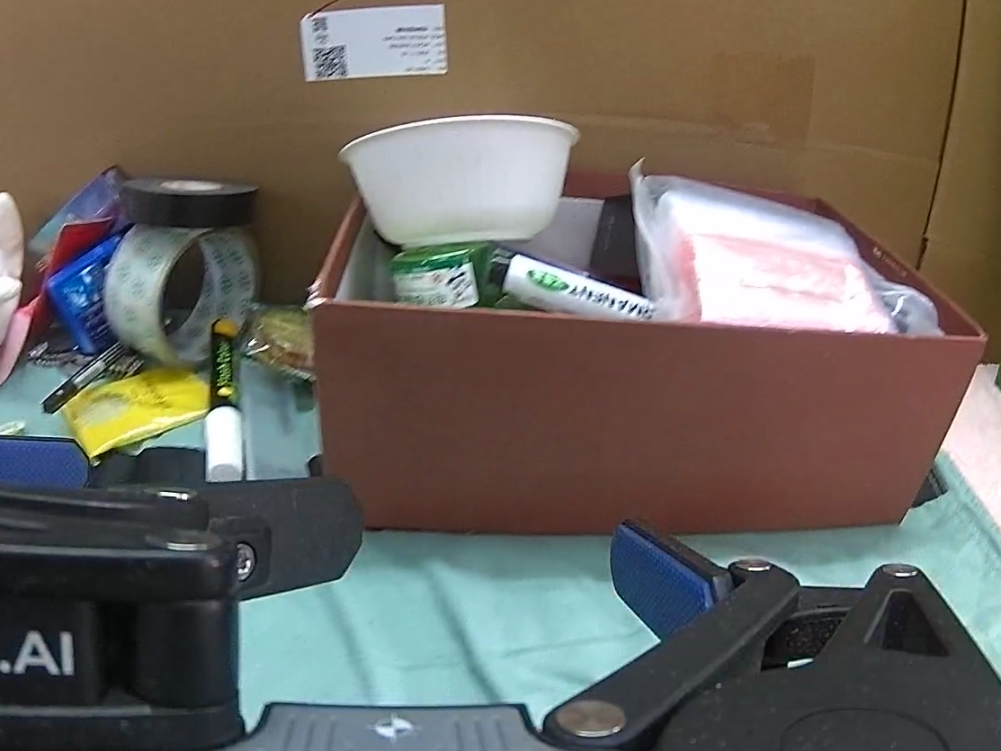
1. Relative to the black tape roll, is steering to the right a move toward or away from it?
away from
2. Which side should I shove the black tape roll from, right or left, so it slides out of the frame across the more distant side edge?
left
